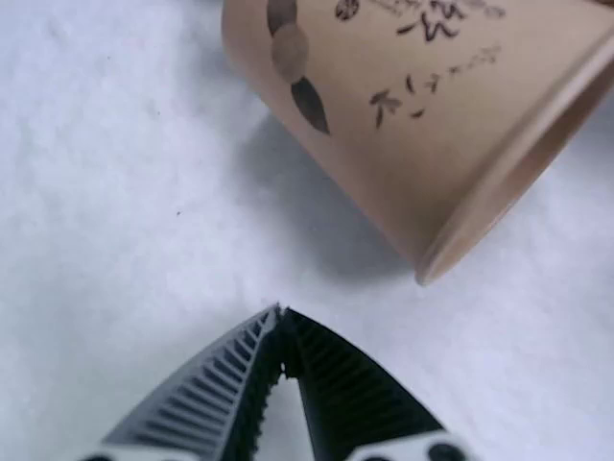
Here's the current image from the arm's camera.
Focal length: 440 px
### If you measured straight from the spot at x=181, y=166 to the spot at x=528, y=198 with a ruler, what would you get in centimeters?
10.6

### Distance of the spot at x=451, y=63 from the lens in centimeters?
7.0

### what's the real distance the spot at x=451, y=63 to the spot at x=302, y=351
[centimeters]
7.3

### Report the depth value at the spot at x=302, y=351. [centimeters]
10.8

### is the spot at x=489, y=235 closer than 7 centimetres to the camera
Yes or no?
no

